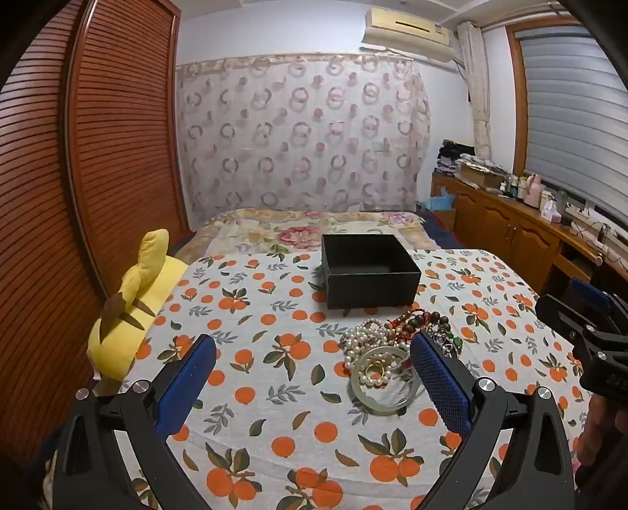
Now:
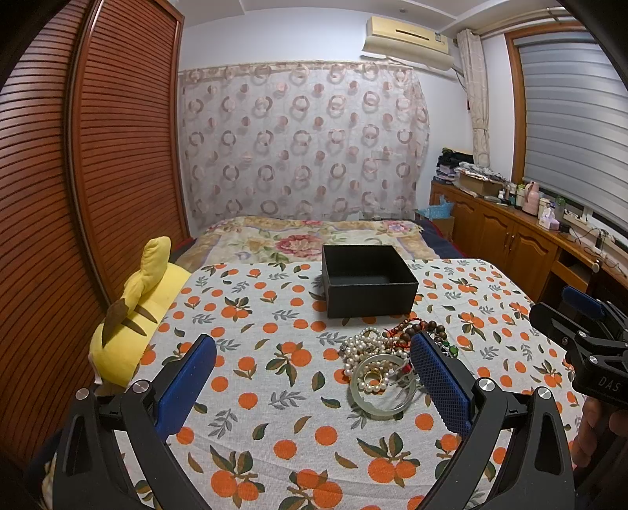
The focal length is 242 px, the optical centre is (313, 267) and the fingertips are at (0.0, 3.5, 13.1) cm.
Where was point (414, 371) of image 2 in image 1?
[415, 368]
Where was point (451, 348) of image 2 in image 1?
[456, 340]
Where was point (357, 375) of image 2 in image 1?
[359, 368]
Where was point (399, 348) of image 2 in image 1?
[402, 340]
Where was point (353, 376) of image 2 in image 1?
[354, 369]
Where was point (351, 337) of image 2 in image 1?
[352, 329]
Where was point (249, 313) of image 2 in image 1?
[246, 305]
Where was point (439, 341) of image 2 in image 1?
[442, 333]
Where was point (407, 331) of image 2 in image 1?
[410, 322]
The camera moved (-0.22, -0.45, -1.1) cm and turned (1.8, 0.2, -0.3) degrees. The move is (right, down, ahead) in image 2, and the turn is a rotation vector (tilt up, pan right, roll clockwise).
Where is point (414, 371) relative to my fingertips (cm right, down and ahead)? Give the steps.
Same point in image 1: (415, 368)
Lens distortion: too large to triangulate
Depth by eye ≈ 23.7 cm
Right of the camera ≈ 11.2 cm
Down from the camera ≈ 11.7 cm
Offset = (right, down, depth) - fingertips = (11.2, 11.7, 23.7) - (0.0, 3.5, 13.1) = (11.2, 8.2, 10.6) cm
Between the fingers? no
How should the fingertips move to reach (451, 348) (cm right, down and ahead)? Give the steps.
Same point in image 1: (456, 340)
Lens distortion: too large to triangulate
Depth by eye ≈ 26.3 cm
Right of the camera ≈ 17.8 cm
Down from the camera ≈ 10.5 cm
Offset = (right, down, depth) - fingertips = (17.8, 10.5, 26.3) - (0.0, 3.5, 13.1) = (17.8, 7.0, 13.2) cm
Between the fingers? no
